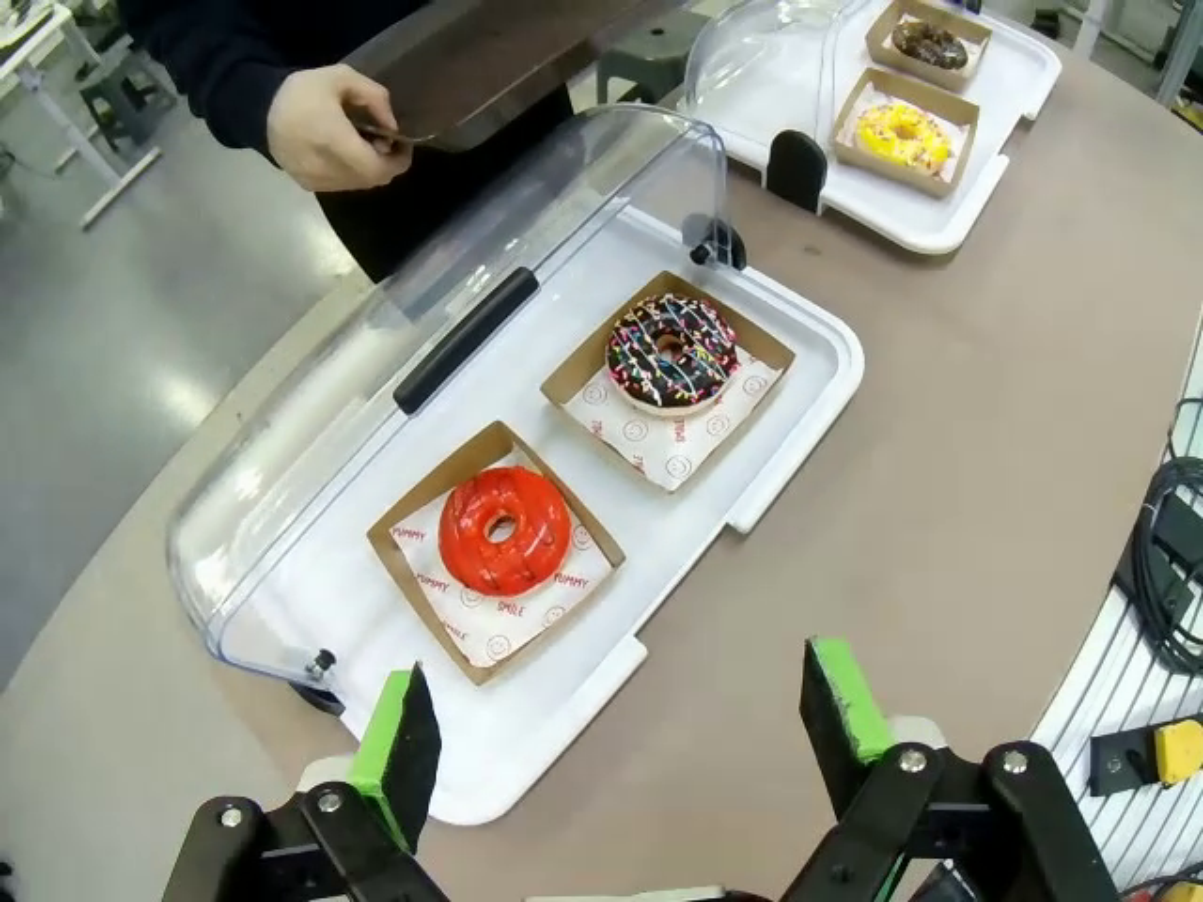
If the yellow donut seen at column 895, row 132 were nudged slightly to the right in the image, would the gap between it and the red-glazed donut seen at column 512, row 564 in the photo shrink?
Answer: no
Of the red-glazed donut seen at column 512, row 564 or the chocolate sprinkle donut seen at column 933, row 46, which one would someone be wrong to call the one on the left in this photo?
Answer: the chocolate sprinkle donut
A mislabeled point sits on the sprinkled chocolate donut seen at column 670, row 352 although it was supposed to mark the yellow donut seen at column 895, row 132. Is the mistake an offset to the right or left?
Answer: left
